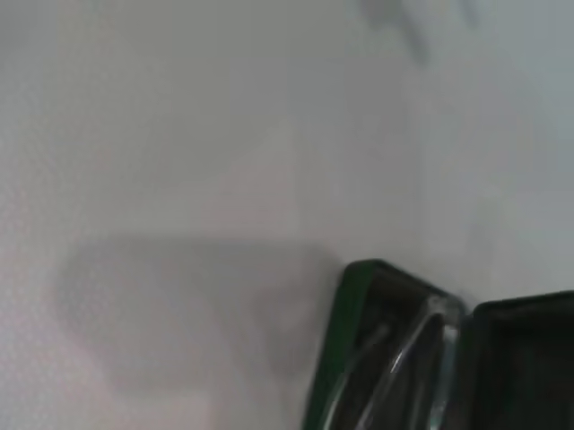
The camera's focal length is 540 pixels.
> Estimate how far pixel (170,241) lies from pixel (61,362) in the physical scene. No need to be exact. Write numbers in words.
fifty-three millimetres
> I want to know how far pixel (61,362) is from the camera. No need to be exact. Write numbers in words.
one hundred sixty-nine millimetres
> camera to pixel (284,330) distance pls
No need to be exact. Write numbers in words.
two hundred nineteen millimetres
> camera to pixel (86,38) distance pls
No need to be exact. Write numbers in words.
one hundred eighty-seven millimetres
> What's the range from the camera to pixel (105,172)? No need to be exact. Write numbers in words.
one hundred eighty-six millimetres
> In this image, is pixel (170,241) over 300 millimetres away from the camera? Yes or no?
no
